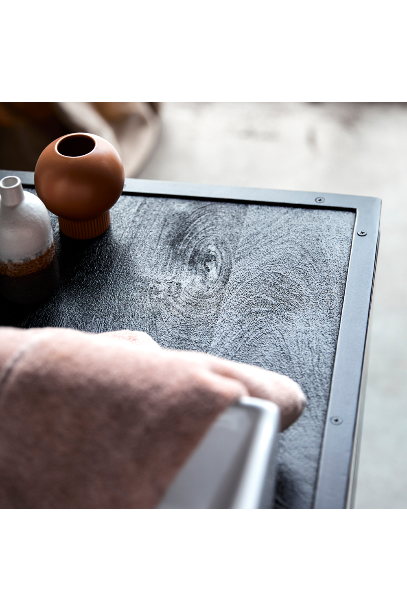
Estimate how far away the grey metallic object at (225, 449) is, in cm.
38.4
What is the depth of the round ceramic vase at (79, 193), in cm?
70.1
